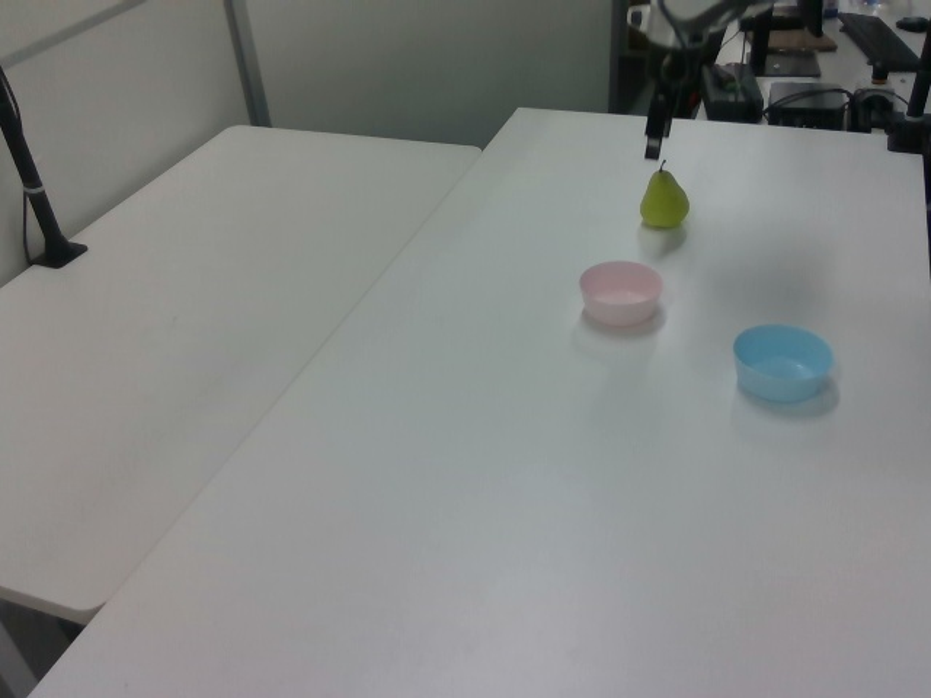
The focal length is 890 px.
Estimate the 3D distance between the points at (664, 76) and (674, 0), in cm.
18.0
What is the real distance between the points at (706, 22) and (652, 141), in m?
0.238
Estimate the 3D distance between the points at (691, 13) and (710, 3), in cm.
2.7
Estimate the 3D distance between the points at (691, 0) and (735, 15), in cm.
7.2
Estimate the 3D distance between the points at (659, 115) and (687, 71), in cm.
7.1
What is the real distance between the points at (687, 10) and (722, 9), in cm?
4.3
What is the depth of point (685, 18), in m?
1.106
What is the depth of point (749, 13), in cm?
114.8
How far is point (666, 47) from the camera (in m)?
1.259
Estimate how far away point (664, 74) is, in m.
1.276
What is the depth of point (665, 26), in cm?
123.3
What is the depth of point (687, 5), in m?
1.094
